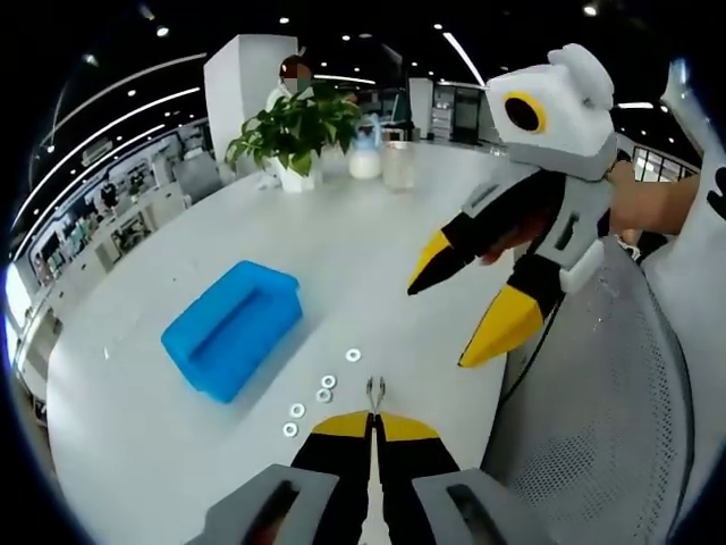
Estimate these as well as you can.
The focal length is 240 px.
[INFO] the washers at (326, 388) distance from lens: 225 mm
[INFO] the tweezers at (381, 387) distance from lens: 225 mm
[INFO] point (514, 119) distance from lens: 90 mm
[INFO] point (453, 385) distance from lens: 221 mm
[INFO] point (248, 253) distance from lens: 420 mm
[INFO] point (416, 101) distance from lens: 4251 mm
